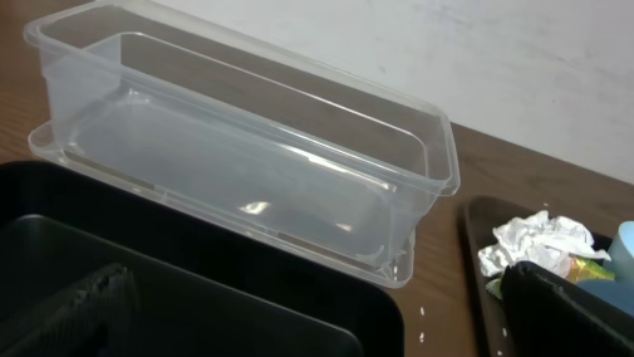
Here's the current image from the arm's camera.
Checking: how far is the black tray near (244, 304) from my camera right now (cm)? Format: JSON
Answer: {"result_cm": 26.9}
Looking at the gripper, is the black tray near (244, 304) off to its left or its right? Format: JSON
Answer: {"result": "left"}
